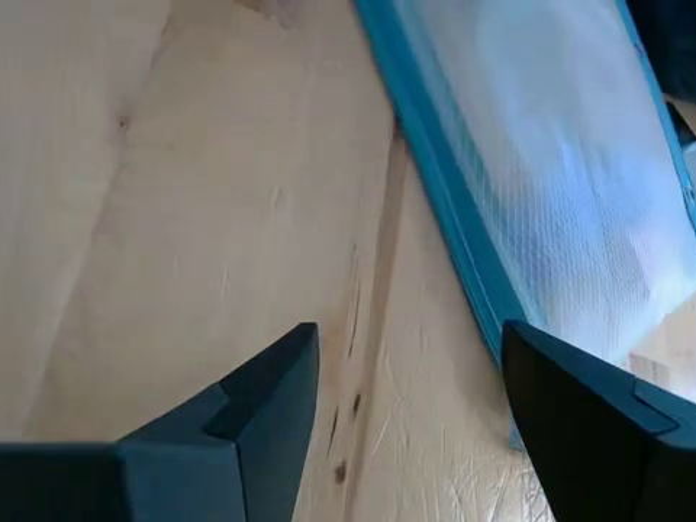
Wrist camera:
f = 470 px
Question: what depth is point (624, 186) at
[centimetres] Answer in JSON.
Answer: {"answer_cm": 25.1}

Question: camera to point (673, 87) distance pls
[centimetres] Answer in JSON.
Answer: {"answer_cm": 36.3}

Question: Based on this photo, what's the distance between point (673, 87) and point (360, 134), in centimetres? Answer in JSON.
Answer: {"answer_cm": 32.6}

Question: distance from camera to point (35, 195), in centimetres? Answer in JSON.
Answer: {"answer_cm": 12.3}

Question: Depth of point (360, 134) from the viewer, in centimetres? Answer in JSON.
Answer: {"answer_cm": 18.6}

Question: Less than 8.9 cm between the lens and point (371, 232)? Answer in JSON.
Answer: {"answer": false}

